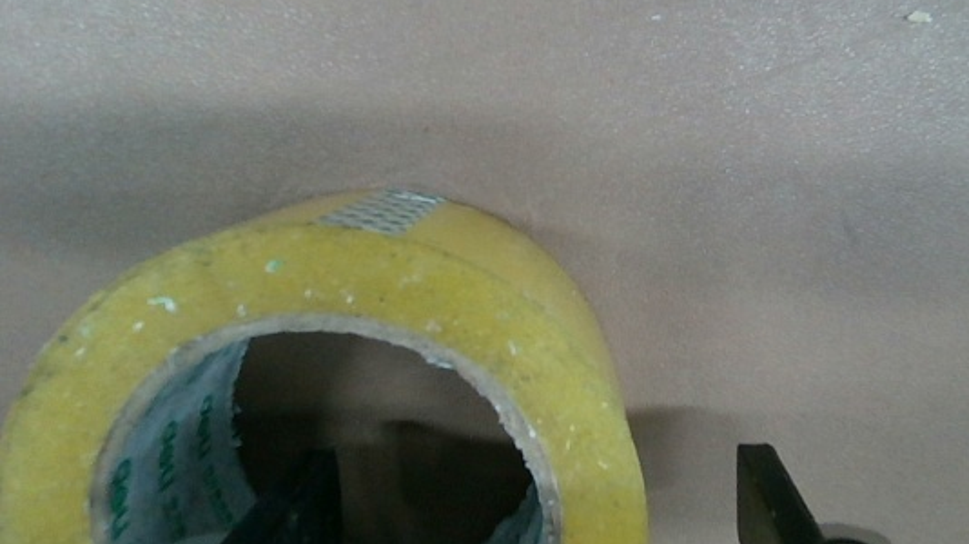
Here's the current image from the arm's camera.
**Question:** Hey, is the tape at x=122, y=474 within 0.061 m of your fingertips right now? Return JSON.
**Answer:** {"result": false}

